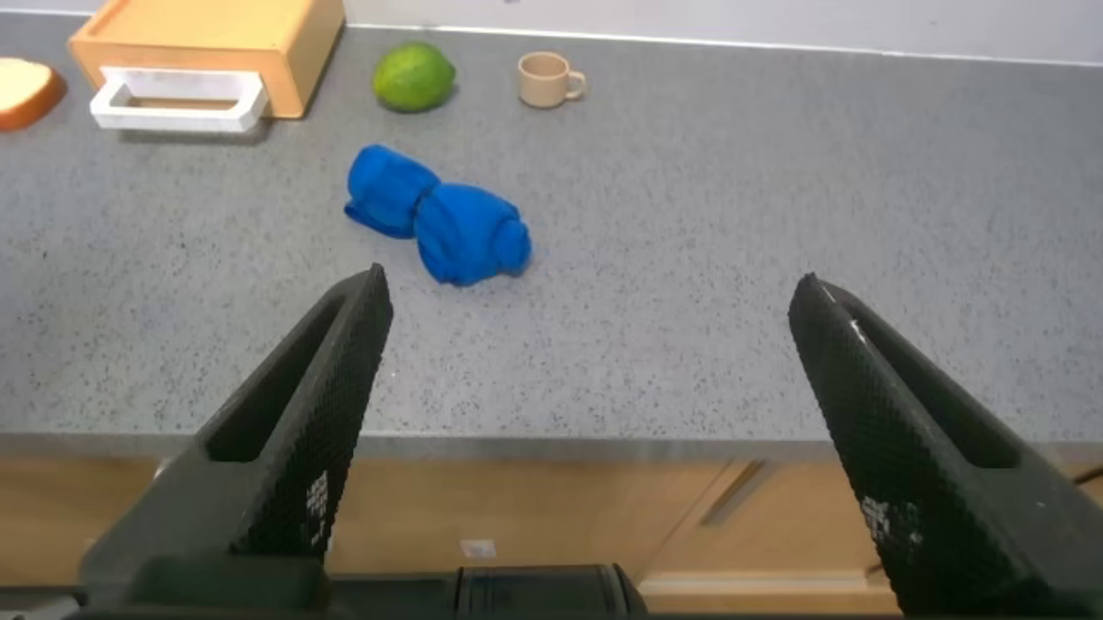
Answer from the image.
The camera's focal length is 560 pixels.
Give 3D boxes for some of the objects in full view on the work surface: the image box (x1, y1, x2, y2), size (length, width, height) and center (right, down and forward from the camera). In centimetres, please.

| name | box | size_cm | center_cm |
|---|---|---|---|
| blue cloth | [345, 145, 531, 286] | [16.6, 6.5, 5.2] | [-9.7, -6.9, 46.6] |

